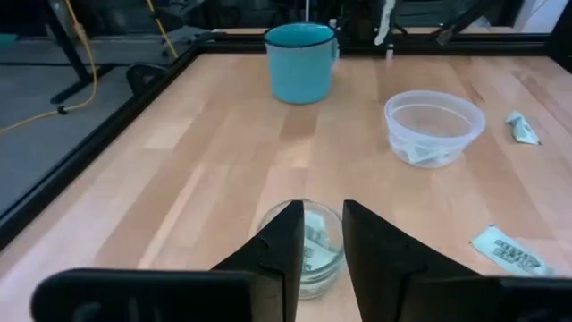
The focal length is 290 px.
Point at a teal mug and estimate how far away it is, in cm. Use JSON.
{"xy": [298, 75], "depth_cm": 42.7}
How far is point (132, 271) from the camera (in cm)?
3.7
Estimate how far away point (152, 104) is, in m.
0.492
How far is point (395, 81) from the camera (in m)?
0.508
